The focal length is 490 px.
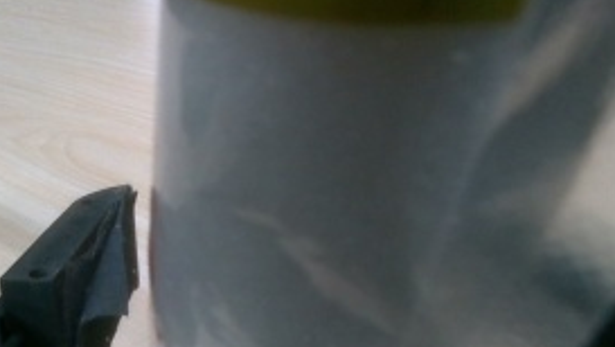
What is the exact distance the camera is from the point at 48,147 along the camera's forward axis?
265 millimetres

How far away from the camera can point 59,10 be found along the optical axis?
0.49 m

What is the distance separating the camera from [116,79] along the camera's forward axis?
0.35 m

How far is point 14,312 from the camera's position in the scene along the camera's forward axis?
61 millimetres

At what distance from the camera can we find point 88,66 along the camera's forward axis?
368 mm

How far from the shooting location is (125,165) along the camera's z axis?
0.26m

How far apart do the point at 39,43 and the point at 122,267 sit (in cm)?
40.3

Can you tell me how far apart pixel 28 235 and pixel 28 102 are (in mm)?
147

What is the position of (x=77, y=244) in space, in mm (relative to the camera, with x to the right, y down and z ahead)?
(-34, 11, 70)

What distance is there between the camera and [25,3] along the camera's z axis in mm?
503

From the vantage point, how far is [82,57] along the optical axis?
382mm

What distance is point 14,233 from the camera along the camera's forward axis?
0.20m

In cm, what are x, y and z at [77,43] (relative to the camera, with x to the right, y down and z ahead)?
(-20.1, -11.3, 40.8)

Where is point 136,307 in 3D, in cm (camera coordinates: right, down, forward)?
(-6.3, 5.0, 17.4)
